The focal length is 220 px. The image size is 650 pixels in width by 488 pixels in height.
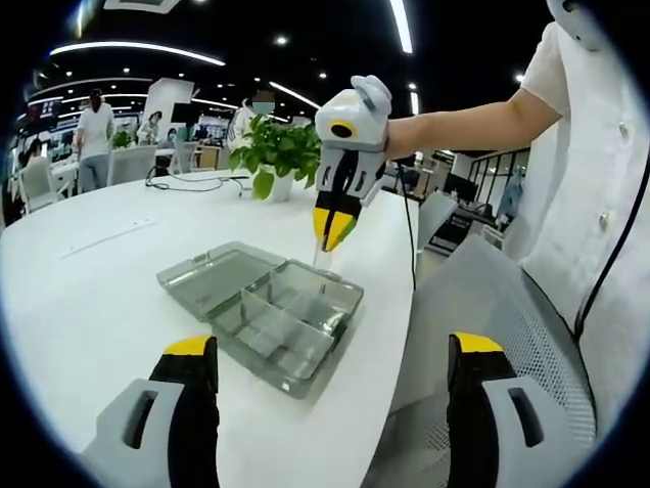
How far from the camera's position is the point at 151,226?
387 millimetres

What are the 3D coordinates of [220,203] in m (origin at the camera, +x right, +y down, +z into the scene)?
(-0.335, -0.130, 0.625)

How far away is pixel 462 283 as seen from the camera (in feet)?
0.896

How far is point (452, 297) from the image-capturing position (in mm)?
274

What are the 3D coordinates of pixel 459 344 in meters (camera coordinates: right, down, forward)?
(0.067, 0.050, 0.084)

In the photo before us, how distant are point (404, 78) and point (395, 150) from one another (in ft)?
14.242

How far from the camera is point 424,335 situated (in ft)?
0.871

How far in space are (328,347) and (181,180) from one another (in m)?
1.004

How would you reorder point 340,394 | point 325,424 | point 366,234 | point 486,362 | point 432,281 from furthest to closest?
point 366,234, point 432,281, point 340,394, point 325,424, point 486,362

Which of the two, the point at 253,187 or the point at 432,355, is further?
the point at 253,187

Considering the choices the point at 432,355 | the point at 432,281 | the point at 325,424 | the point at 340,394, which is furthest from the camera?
the point at 432,281

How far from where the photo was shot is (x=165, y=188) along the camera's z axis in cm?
65.6

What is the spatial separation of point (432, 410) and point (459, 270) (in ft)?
0.748

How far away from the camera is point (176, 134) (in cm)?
290.6

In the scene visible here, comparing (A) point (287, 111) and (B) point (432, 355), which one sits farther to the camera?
(A) point (287, 111)

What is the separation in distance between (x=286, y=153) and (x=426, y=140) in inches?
19.69

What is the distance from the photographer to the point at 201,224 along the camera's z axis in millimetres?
459

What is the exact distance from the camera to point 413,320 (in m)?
0.323

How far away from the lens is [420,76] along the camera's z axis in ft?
9.059

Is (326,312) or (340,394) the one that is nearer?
(340,394)

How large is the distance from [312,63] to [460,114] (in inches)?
179.57

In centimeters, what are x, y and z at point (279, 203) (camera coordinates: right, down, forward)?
(-16.2, -14.5, 74.7)

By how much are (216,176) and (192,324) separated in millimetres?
1003
